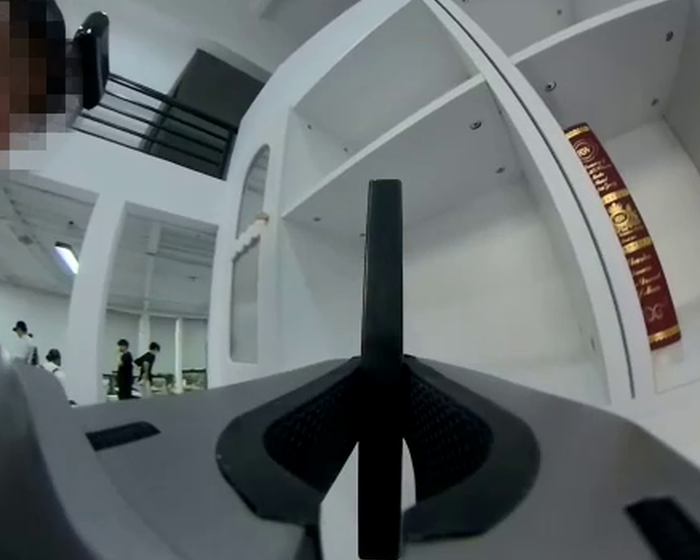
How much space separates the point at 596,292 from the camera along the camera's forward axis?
114mm

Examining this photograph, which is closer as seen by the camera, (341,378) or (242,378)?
(341,378)

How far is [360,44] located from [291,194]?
0.349 metres

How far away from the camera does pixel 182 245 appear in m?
2.511

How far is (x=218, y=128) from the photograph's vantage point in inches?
90.85

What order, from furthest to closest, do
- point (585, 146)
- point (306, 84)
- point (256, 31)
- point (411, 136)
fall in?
point (256, 31) → point (306, 84) → point (411, 136) → point (585, 146)

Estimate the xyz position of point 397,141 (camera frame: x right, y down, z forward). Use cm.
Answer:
(5.6, -17.3, 26.8)

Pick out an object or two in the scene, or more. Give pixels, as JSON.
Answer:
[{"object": "red book", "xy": [625, 237]}]

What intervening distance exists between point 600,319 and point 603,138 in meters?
0.349

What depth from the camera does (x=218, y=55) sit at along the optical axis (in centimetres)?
242.8

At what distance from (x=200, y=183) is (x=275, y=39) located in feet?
9.379

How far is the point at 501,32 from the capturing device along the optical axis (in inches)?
10.94

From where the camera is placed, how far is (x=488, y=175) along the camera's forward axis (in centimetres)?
33.6

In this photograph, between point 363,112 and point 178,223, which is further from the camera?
point 178,223

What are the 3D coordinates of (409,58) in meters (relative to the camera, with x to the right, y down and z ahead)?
(0.116, -0.475, 0.380)

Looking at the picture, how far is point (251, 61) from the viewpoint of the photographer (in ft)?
8.465

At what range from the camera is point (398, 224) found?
4.30 inches

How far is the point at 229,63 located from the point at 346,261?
4.110m
